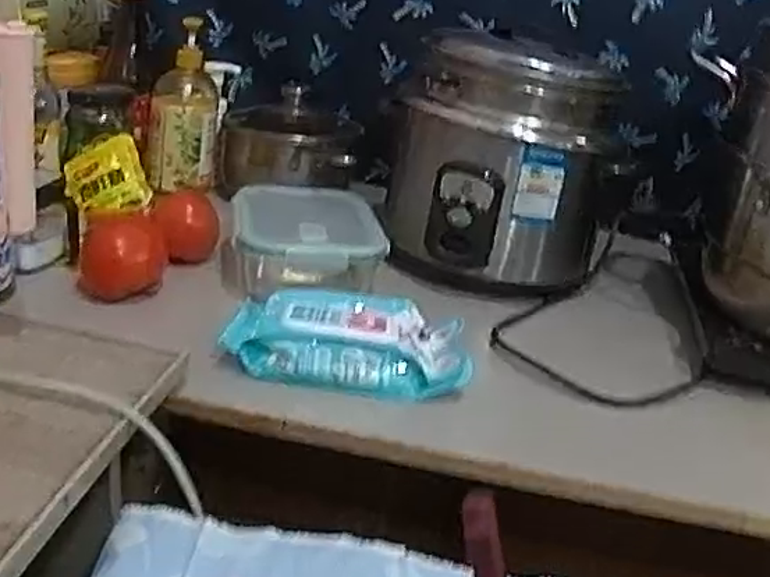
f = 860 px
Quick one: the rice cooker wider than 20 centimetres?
Yes
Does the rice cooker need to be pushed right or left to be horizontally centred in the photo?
Left
